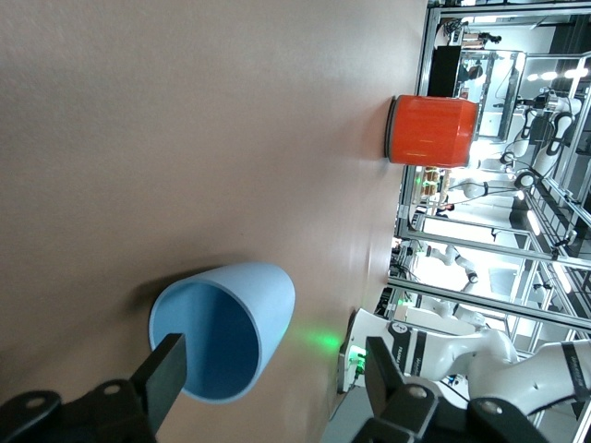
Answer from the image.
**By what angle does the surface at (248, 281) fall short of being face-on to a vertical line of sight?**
70°

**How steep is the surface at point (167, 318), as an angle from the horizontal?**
2°

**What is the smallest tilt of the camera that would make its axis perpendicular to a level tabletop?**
69°

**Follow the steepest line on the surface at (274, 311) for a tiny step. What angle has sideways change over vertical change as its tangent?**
62°

